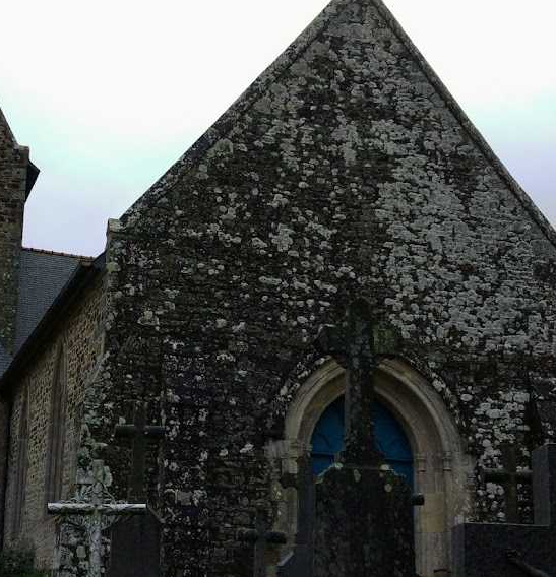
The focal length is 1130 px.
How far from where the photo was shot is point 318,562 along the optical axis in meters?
6.80

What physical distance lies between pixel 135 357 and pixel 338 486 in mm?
6077

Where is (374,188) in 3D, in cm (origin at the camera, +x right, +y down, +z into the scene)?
(121, -126, 1429)

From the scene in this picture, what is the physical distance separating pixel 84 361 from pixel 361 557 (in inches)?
315

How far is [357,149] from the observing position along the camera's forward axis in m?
14.4

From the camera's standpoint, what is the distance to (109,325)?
12.7 m

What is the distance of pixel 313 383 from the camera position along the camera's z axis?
1322cm

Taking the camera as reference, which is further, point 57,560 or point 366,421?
point 57,560

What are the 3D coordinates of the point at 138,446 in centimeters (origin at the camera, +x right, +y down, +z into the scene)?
(-141, 159, 1153)

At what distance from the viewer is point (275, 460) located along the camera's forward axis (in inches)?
503

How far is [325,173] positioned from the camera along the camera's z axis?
1413 cm

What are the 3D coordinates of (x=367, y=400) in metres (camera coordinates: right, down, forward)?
(0.56, 0.70, 7.23)

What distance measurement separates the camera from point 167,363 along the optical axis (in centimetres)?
1269

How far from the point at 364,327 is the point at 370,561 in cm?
142

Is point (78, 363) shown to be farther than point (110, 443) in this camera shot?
Yes

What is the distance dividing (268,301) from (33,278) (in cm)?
1344

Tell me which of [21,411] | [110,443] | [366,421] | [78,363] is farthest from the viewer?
[21,411]

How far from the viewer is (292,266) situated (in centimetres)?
1360

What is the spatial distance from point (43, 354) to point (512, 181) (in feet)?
24.9

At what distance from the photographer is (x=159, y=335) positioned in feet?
42.2

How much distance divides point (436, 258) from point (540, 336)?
1599mm

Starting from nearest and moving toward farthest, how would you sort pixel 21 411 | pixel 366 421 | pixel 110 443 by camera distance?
1. pixel 366 421
2. pixel 110 443
3. pixel 21 411

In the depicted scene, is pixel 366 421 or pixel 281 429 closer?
pixel 366 421
